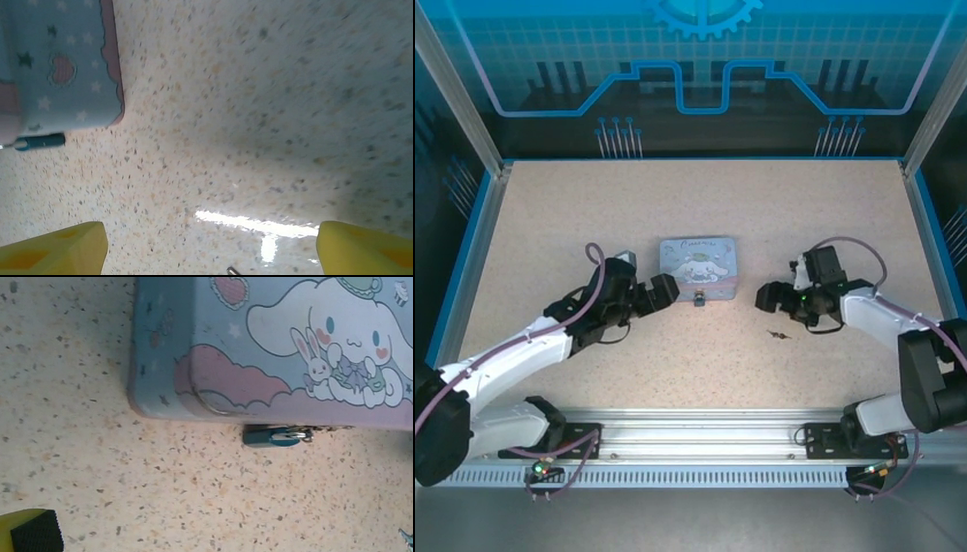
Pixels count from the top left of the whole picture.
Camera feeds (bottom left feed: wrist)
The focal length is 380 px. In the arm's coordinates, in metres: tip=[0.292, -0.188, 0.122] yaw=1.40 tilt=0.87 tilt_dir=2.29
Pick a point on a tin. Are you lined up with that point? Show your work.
Tin: pixel (216, 277)
Spot straight below the gripper: (105, 492)
Error right in the picture: about 0.015 m
Error up in the picture: about 0.086 m
Picture right, in the arm's axes = (cos(yaw), sin(yaw)) = (cos(1.40), sin(1.40)) = (0.170, 0.985)
Picture up, in the arm's axes = (-sin(yaw), cos(yaw)) = (-0.985, 0.170)
Move = error right * picture right + error up * picture up = 0.015 * (0.170, 0.985) + 0.086 * (-0.985, 0.170) = (-0.082, 0.029) m
New position = tip + move = (0.292, -0.188) + (-0.082, 0.029) = (0.210, -0.159) m
Distance to move = sqrt((-0.082)^2 + 0.029^2) = 0.087 m
Lined up (within 0.02 m)? 0.087 >= 0.02, so no
